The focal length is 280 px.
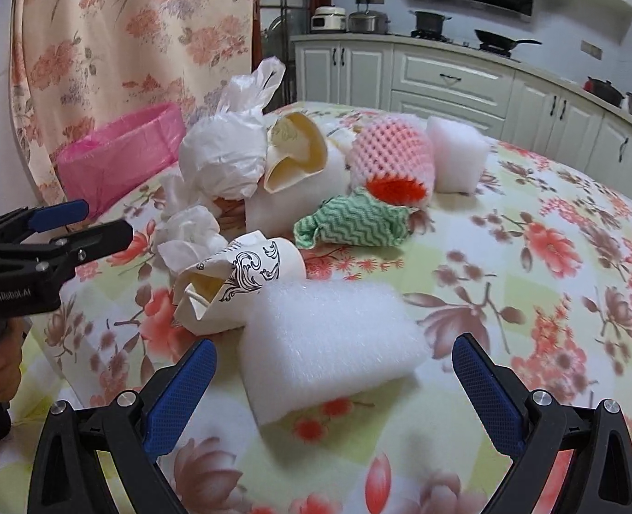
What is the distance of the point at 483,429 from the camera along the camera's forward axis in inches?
4.53

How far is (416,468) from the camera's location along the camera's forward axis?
108 mm

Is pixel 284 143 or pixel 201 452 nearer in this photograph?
pixel 201 452

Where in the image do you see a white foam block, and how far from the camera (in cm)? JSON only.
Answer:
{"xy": [456, 153], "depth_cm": 24.3}

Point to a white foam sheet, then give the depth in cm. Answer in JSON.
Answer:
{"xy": [329, 347], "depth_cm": 11.5}

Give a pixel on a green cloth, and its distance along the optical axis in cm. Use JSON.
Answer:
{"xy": [357, 225], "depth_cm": 20.7}

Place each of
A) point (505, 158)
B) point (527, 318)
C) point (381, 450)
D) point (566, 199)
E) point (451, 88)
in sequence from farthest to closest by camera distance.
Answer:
point (451, 88)
point (505, 158)
point (566, 199)
point (527, 318)
point (381, 450)

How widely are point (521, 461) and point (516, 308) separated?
16.4cm

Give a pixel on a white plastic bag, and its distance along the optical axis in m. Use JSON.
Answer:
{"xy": [225, 158], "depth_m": 0.191}

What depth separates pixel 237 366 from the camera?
0.518 feet

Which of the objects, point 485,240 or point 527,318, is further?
point 485,240

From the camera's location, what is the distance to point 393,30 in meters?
1.594

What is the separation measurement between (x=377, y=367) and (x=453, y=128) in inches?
9.75

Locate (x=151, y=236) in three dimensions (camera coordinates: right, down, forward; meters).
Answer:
(-0.168, -0.021, 0.255)

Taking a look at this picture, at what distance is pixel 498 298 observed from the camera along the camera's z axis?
0.582 ft

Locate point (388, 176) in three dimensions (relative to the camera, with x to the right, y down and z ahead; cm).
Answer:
(6.0, -6.7, 22.3)

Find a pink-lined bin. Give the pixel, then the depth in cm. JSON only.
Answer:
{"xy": [121, 153], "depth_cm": 30.6}

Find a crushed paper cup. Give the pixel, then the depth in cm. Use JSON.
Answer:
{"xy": [237, 280], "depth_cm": 13.2}

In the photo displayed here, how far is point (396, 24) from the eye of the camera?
155.3 cm

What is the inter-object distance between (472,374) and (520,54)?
86.99 inches

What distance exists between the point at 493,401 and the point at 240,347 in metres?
0.132

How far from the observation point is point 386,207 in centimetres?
21.1

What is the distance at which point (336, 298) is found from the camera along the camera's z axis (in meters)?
0.135
